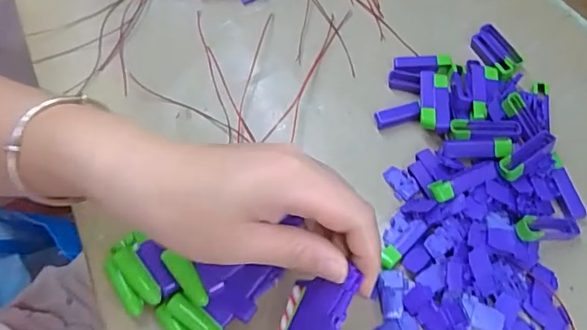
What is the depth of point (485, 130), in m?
0.318
